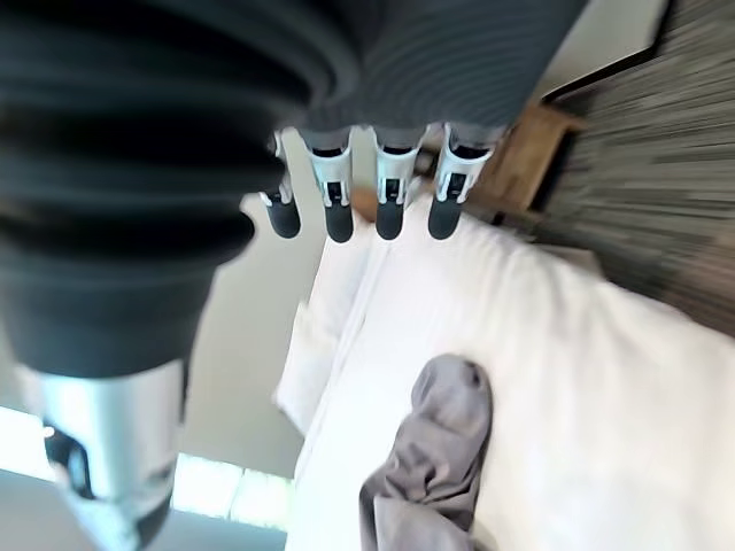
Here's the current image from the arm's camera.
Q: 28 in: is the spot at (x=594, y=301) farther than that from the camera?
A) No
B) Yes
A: A) No
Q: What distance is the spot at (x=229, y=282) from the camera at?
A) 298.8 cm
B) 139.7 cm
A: B) 139.7 cm
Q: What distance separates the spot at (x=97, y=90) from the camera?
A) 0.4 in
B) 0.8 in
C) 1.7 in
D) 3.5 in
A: C) 1.7 in
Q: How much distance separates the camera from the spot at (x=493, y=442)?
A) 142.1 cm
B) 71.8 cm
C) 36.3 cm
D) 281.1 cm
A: C) 36.3 cm
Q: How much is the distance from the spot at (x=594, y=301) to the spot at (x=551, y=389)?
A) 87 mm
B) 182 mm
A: A) 87 mm
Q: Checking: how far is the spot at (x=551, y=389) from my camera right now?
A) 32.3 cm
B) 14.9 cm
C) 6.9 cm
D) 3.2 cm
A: A) 32.3 cm
